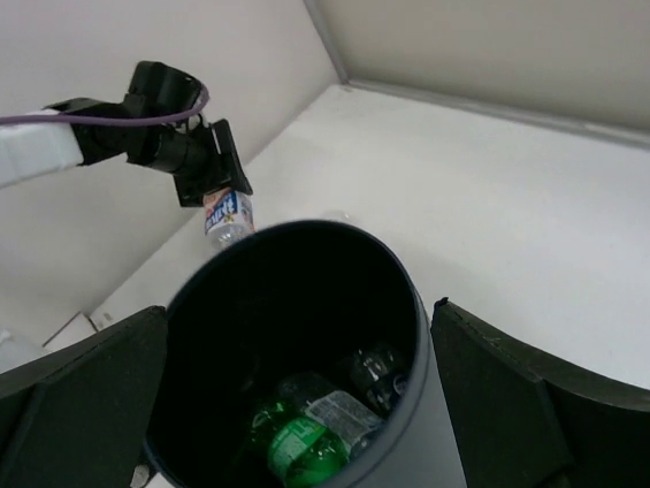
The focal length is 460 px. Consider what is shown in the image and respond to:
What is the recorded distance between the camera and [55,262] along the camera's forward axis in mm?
770

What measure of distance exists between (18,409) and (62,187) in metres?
0.779

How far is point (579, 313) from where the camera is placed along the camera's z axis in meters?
0.507

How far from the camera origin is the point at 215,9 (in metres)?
0.810

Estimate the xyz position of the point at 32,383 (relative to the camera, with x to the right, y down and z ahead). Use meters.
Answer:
(-0.055, 0.026, 0.083)

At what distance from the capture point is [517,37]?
0.679 m

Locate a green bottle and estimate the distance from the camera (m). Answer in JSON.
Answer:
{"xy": [296, 441], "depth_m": 0.383}

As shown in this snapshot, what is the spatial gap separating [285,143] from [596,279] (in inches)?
24.06

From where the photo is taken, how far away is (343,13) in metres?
0.900

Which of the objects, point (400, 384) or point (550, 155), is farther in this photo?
point (550, 155)

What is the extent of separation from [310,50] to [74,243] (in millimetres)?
603

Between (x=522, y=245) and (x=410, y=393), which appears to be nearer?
(x=410, y=393)

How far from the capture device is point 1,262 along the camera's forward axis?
717 mm

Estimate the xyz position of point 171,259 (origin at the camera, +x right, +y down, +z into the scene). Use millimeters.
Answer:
(-284, 29, 838)

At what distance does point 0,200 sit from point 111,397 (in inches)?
29.35

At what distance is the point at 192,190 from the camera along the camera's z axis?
619 mm

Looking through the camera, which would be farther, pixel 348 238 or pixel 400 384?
pixel 400 384

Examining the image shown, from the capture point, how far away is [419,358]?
0.265 metres
